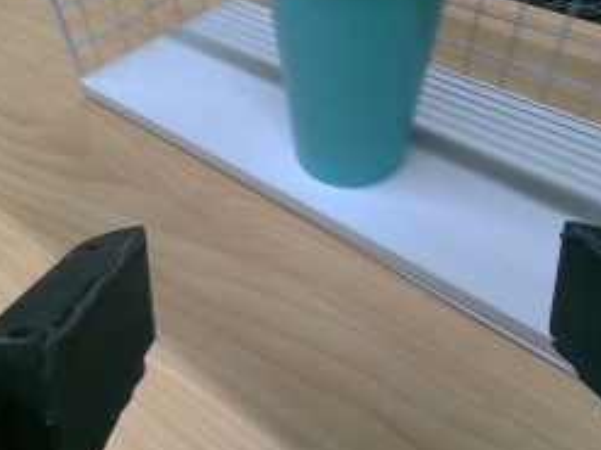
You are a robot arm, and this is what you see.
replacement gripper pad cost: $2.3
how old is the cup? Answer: can't tell from the photo
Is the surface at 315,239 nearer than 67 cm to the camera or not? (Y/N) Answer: Y
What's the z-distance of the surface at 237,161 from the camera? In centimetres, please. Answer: 30.4 cm.
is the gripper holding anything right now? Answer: No, the jaws are open with nothing between them.
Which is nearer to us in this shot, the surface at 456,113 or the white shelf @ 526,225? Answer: The white shelf @ 526,225, by the look of it.
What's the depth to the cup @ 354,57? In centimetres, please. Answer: Roughly 22.1 cm from the viewpoint.
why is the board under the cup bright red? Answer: it's not red, it's white
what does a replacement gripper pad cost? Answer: A replacement gripper pad costs $2.3.
